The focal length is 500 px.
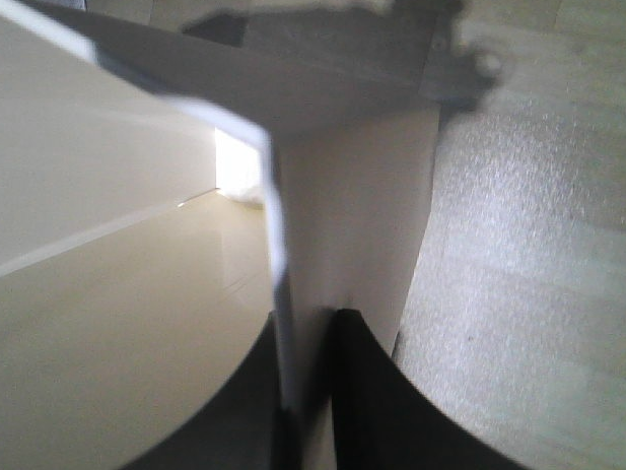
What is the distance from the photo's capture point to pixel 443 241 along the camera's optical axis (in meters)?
0.78

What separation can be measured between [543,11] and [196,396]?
0.74 metres

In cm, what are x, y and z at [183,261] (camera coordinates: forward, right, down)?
(41.7, -10.7, 2.2)

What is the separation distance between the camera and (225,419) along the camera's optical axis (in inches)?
2.91

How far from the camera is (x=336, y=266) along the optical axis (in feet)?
0.38

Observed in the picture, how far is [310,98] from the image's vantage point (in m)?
0.12

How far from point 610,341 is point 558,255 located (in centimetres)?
14.0

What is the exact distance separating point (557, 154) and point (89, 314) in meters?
0.67

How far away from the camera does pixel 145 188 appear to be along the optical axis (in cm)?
44.5

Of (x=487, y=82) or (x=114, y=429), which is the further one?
(x=487, y=82)

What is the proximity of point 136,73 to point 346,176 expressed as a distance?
4.7 centimetres

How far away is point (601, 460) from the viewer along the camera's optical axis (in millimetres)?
743

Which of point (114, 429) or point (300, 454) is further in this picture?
point (114, 429)

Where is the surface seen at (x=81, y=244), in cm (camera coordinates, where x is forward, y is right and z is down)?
(42.3, -19.3, 0.8)

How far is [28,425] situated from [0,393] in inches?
1.07

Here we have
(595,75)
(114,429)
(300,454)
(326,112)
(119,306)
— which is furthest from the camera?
(595,75)

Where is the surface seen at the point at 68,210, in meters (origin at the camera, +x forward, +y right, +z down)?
(0.381, -0.185, -0.019)

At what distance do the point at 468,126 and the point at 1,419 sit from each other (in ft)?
2.29

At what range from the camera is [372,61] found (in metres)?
0.80

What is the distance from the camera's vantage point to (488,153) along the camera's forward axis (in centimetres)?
75.9

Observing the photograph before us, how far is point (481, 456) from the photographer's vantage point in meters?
0.06

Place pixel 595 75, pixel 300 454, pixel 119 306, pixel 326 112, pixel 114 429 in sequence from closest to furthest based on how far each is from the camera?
pixel 300 454 < pixel 326 112 < pixel 114 429 < pixel 119 306 < pixel 595 75

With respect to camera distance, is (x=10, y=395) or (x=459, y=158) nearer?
(x=10, y=395)
